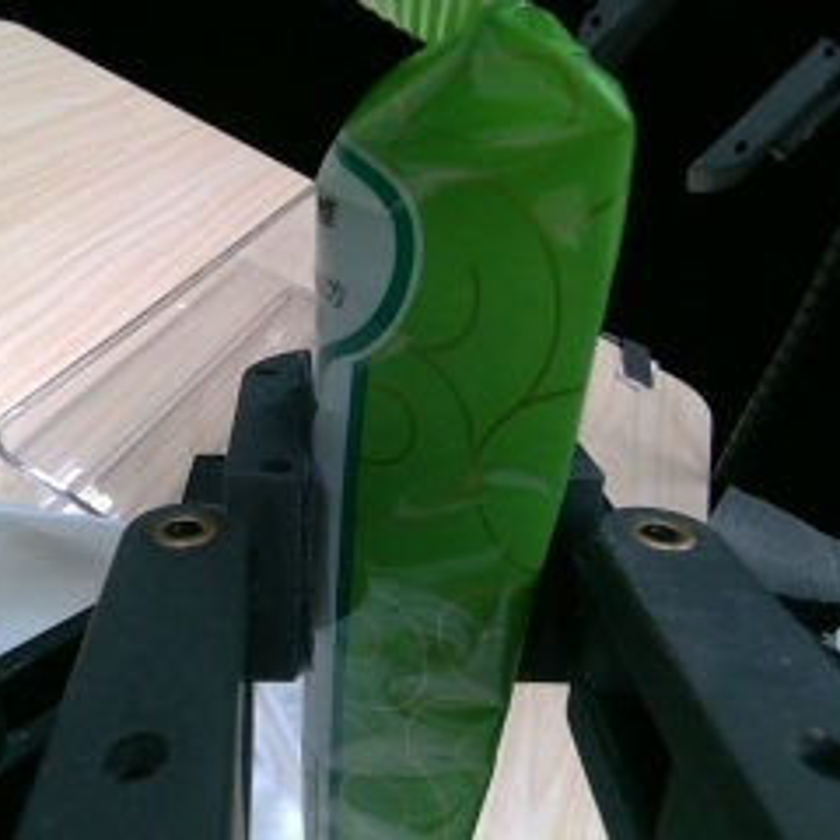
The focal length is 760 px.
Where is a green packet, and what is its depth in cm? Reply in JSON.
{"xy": [481, 155], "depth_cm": 5.9}
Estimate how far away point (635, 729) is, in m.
0.071
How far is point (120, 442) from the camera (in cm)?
33.2
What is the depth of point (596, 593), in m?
0.074
